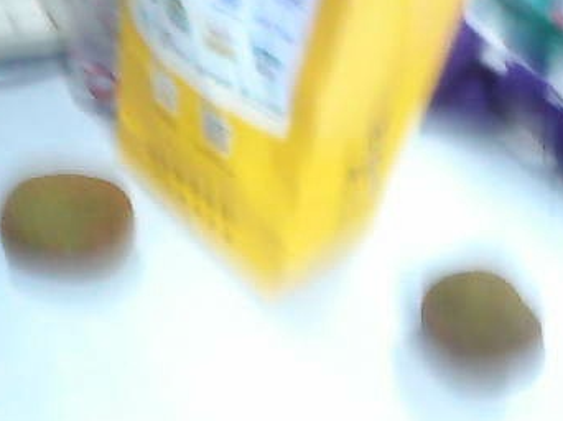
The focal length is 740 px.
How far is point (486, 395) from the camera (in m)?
0.41
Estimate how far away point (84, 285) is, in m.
0.41
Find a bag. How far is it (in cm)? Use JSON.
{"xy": [290, 10], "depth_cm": 31.9}
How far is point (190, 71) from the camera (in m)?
0.38
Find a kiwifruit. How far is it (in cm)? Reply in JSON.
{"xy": [481, 316], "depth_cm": 38.6}
